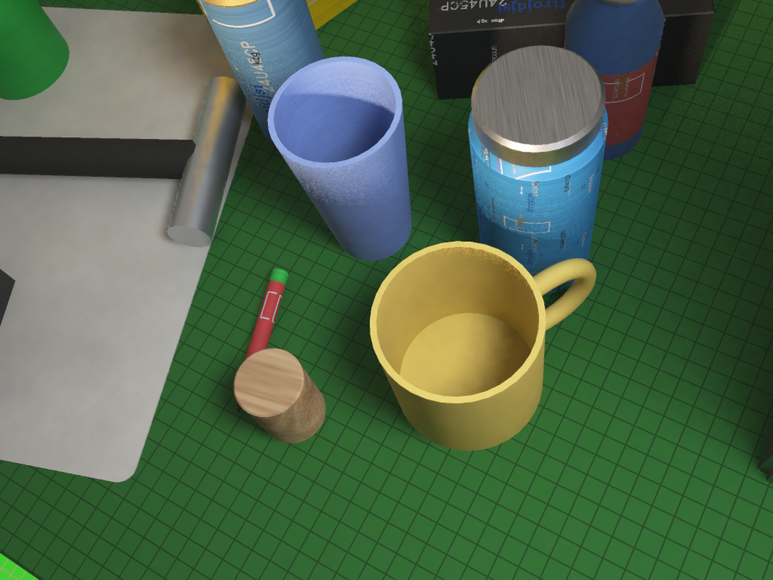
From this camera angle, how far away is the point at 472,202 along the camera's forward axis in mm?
486

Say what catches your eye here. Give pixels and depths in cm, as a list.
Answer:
- hammer (151, 160): 50.7 cm
- mug (469, 339): 44.5 cm

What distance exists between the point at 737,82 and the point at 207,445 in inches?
14.90

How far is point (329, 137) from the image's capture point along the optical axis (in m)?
0.444

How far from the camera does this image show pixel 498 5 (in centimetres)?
46.9

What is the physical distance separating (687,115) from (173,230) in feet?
1.034

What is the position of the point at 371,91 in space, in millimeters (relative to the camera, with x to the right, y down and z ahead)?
(-8, -101, 414)

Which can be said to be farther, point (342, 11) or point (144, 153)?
point (342, 11)

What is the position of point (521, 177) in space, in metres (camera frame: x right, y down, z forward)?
(0.057, -0.048, 0.346)

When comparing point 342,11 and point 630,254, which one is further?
point 342,11

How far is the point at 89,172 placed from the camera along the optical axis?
0.522 meters

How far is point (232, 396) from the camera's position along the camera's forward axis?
17.97 inches

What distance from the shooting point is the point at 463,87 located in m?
0.510

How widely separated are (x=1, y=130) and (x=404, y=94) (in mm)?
284

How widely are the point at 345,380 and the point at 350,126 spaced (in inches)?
5.46

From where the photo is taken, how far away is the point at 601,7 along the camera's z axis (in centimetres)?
39.2

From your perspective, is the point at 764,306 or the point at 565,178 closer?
the point at 565,178

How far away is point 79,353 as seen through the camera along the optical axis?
19.00 inches
